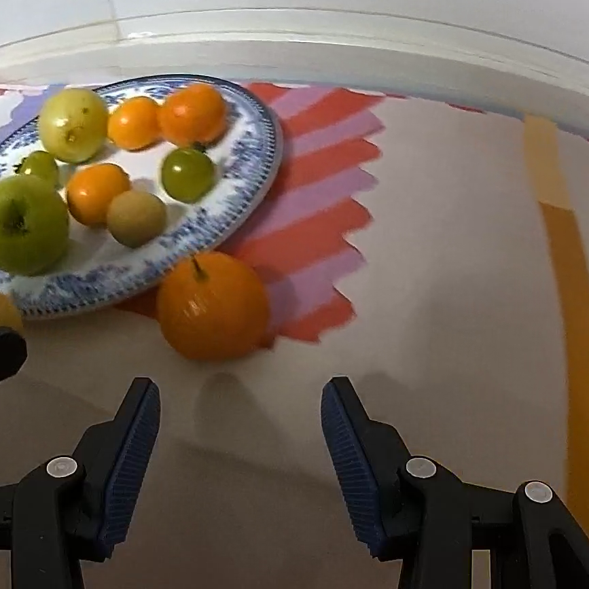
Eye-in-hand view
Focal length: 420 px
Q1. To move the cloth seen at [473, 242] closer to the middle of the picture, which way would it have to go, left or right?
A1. left

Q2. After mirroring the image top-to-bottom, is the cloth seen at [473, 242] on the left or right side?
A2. right

